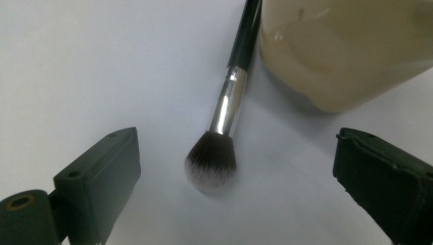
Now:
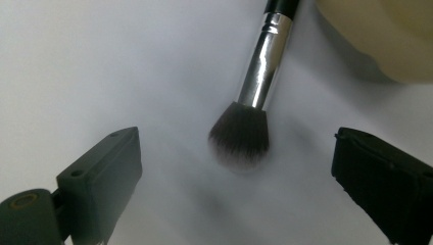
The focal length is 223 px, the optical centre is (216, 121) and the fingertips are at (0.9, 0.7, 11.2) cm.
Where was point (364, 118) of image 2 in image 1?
[309, 143]
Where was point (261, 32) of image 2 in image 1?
[225, 80]
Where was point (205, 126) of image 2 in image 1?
[183, 155]
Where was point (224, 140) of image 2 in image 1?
[197, 159]
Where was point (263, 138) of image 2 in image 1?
[230, 158]
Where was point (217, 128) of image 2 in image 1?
[192, 151]
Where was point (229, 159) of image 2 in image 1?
[201, 176]
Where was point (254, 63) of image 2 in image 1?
[220, 102]
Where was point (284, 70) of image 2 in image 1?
[244, 109]
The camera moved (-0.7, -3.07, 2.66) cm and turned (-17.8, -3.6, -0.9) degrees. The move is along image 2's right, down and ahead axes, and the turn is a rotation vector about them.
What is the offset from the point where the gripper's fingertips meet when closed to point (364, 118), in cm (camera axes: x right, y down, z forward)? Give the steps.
Same point in image 1: (309, 143)
Lens distortion: small
Corrected for the turn = (309, 143) rotated by (17.8, 3.6, 0.9) degrees = (328, 74)
Shift in y = 74 − 118 = -44 px
Pixels from centre = 74 − 121 = -47 px
Depth = (focal length × move down − pixels from centre × move ahead) ÷ shift = (223 × (-3.07) − (-47) × 2.66) ÷ (-44) = (-684.61 − (-125.02)) ÷ (-44) = -559.59 ÷ (-44) = 12.7 cm
Right of the camera = (x − centre x) × depth ÷ focal length = (364 − 216) × 12.7 ÷ 223 = 8.4 cm
Down from the camera = (y − centre y) × depth ÷ focal length = (118 − 121) × 12.7 ÷ 223 = -0.2 cm
From the fingertips = (right, down, depth) − fingertips = (8.4, -0.2, 12.7) − (0.9, 0.7, 11.2) = (7.5, -0.9, 1.5) cm
Would the fingertips close on that exact spot? no
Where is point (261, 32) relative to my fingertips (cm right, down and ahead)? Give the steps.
Same point in image 1: (225, 80)
Lens distortion: small
Corrected for the turn = (225, 80) rotated by (17.8, 3.6, 0.9) degrees = (242, 1)
Shift in y = 1 − 32 = -31 px
Pixels from centre = 1 − 121 = -120 px
Depth = (focal length × move down − pixels from centre × move ahead) ÷ shift = (223 × (-3.07) − (-120) × 2.66) ÷ (-31) = (-684.61 − (-319.2)) ÷ (-31) = -365.41 ÷ (-31) = 11.8 cm
Right of the camera = (x − centre x) × depth ÷ focal length = (261 − 216) × 11.8 ÷ 223 = 2.4 cm
Down from the camera = (y − centre y) × depth ÷ focal length = (32 − 121) × 11.8 ÷ 223 = -4.7 cm
From the fingertips = (right, down, depth) − fingertips = (2.4, -4.7, 11.8) − (0.9, 0.7, 11.2) = (1.5, -5.4, 0.6) cm
Would the fingertips close on that exact spot? no
